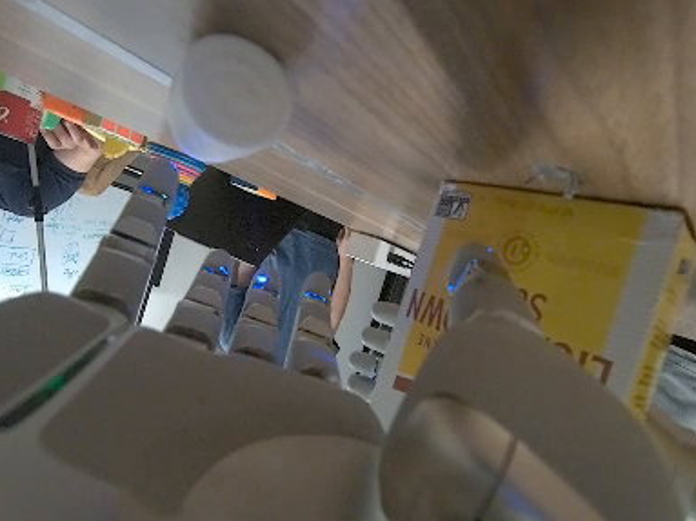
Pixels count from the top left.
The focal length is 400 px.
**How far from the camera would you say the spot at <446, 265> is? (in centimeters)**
Looks like 18.1 cm.

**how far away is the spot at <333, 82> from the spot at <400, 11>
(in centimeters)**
Just about 4.7 cm.

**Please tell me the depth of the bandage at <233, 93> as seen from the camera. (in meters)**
Maybe 0.116 m.

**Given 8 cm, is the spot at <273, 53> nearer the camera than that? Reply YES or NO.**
NO

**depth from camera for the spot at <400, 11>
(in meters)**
That's 0.080 m.

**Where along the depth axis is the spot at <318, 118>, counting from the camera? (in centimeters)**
I'd say 16.6 cm.

